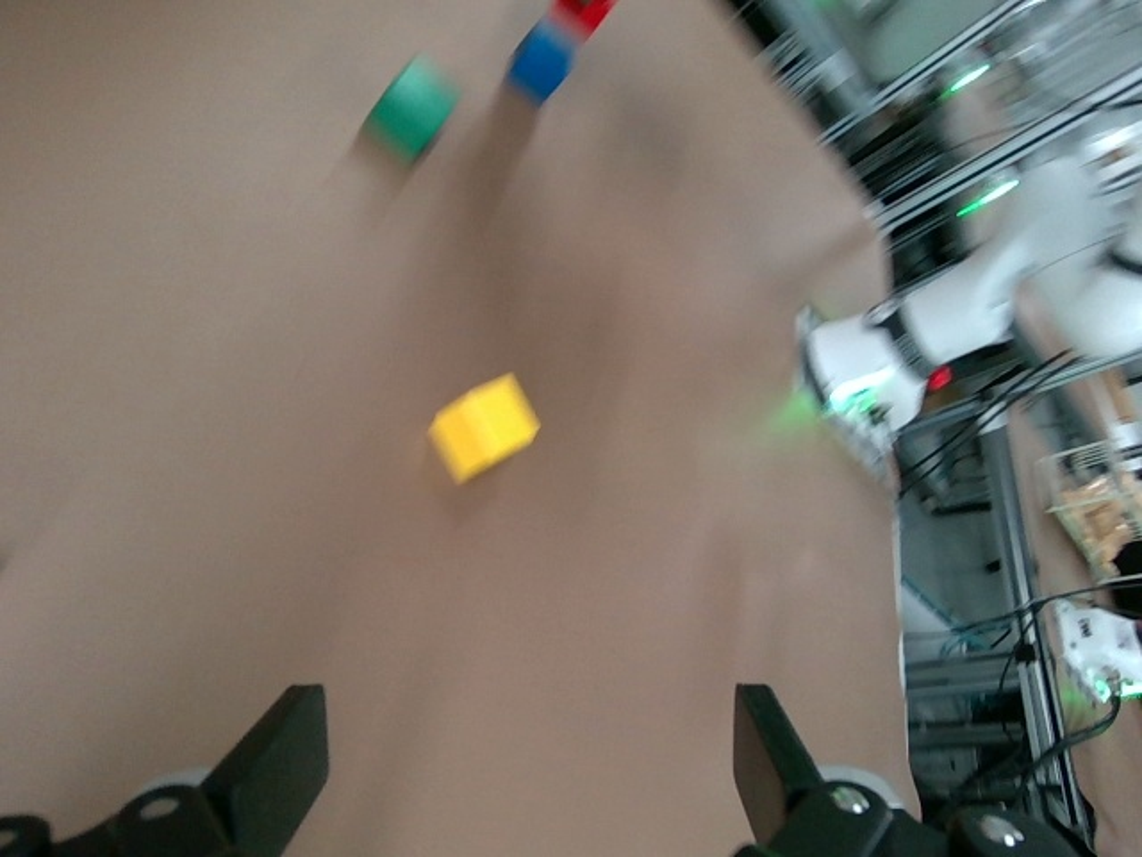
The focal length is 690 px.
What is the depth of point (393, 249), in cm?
56.3
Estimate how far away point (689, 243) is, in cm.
90.2
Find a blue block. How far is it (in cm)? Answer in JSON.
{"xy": [545, 54], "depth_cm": 73.2}
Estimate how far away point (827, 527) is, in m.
0.883
